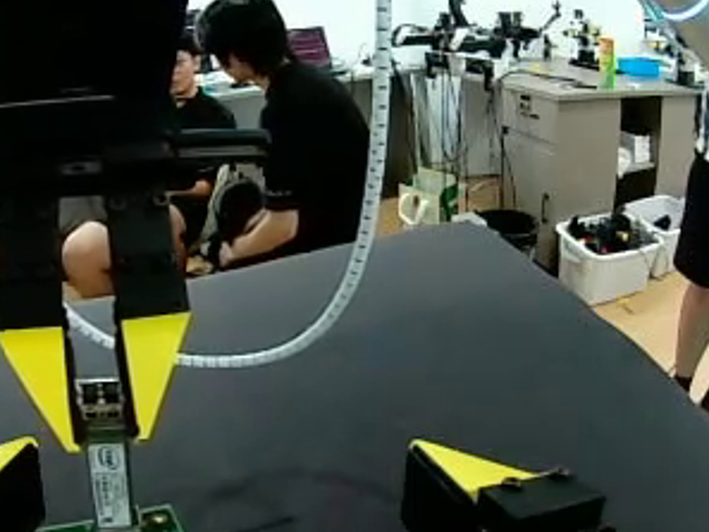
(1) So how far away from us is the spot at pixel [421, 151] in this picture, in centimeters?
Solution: Approximately 271.2 cm.
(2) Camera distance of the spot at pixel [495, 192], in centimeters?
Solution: Roughly 239.8 cm.
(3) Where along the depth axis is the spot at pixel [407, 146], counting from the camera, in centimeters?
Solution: The camera is 275.4 cm from the spot at pixel [407, 146].
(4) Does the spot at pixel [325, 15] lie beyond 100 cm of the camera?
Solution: yep
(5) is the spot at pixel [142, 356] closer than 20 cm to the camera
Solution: yep
